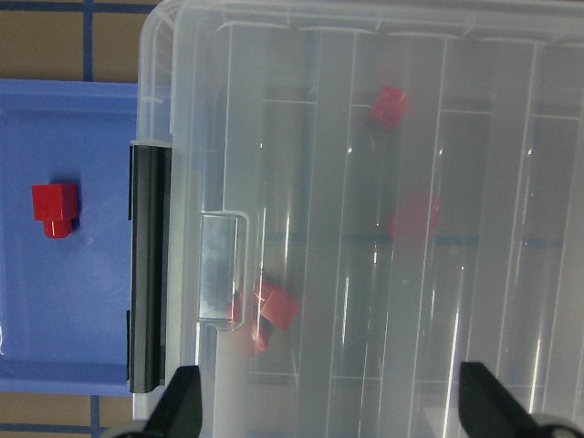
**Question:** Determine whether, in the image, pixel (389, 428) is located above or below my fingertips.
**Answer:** below

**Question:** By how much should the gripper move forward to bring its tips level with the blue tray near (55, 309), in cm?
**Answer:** 30.7

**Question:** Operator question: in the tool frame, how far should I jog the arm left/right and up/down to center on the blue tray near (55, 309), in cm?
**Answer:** 28.5 to the left, 7.9 down

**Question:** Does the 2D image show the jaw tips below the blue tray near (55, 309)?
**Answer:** yes

